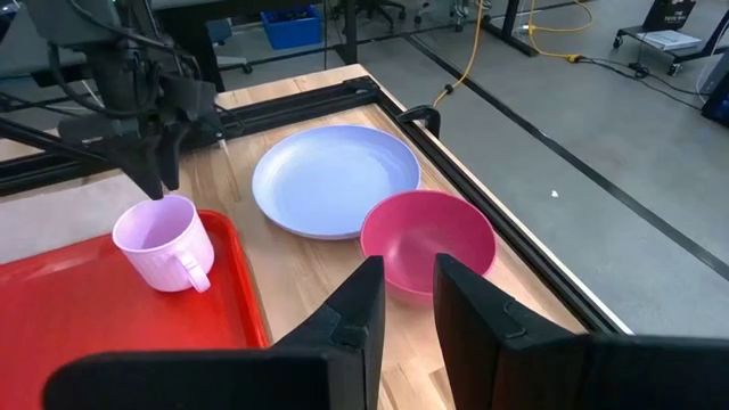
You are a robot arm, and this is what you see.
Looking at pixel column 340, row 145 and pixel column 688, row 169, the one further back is pixel column 688, row 169.
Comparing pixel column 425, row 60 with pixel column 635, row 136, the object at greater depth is pixel column 425, row 60.
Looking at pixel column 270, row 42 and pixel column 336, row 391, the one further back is pixel column 270, row 42.
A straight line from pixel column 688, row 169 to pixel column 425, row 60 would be 1.94 meters long.
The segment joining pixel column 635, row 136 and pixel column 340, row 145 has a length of 2.32 meters.
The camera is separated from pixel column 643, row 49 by 3.12 meters.
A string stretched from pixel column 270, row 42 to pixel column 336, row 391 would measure 3.52 meters.
